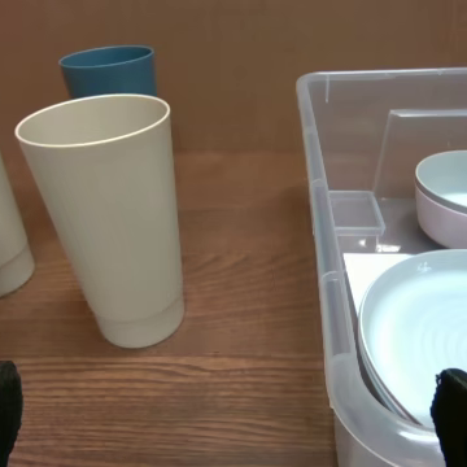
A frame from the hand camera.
- From the wrist camera's view, which side of the beige cup located at (x=109, y=226) faces away from the gripper: right or left?
1: right
2: left
- 2
- To set a sponge in the same half of the image as the beige cup located at (x=109, y=226), should the robot put it in the right or left half?
1: left
2: right
- 1
